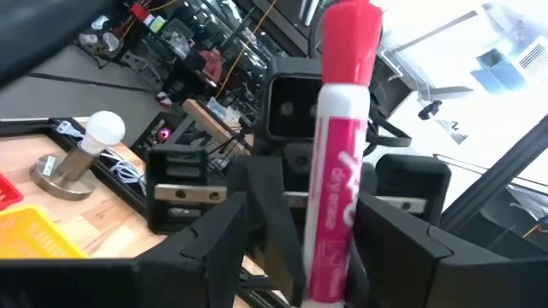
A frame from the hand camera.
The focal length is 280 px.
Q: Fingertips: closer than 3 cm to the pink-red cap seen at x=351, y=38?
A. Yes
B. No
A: B
